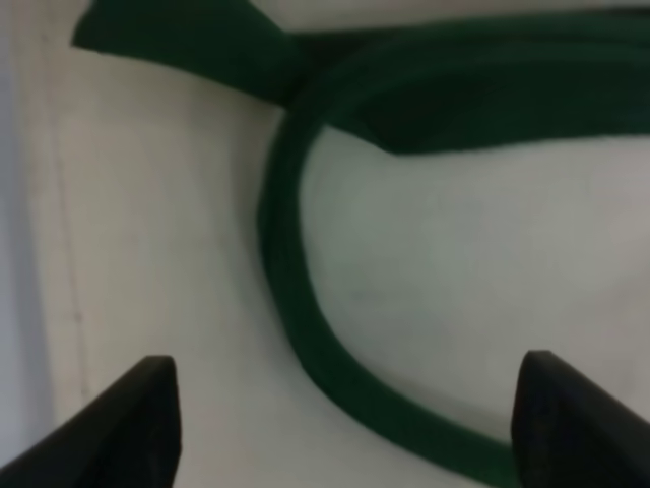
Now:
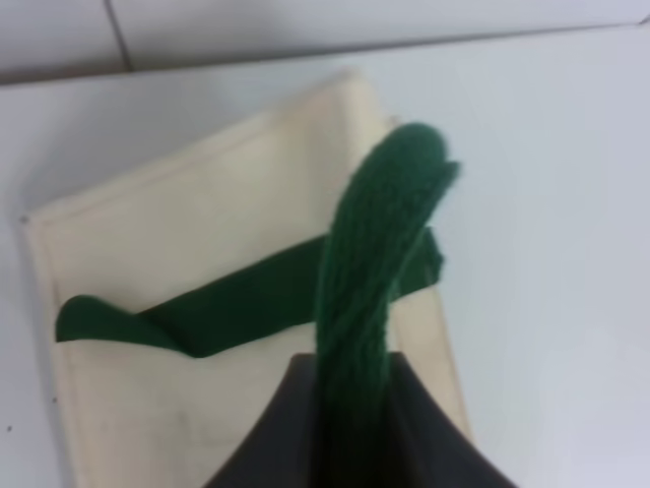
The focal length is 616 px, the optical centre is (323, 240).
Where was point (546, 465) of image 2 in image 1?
out of view
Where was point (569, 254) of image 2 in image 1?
out of view
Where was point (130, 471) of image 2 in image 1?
[124, 286]
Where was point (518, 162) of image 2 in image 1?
out of view
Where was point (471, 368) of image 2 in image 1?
out of view
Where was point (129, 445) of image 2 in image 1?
[124, 245]
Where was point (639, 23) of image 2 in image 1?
out of view
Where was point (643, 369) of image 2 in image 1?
out of view
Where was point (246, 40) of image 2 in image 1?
out of view
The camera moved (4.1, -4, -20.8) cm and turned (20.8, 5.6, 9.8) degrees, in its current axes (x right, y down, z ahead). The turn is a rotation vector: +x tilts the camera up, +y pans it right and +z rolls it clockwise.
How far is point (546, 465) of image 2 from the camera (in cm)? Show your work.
In image 1: out of view, so can't triangulate
Estimated depth ≈ 44.0 cm
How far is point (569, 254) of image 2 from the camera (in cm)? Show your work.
In image 1: out of view, so can't triangulate
Estimated depth ≈ 47.0 cm
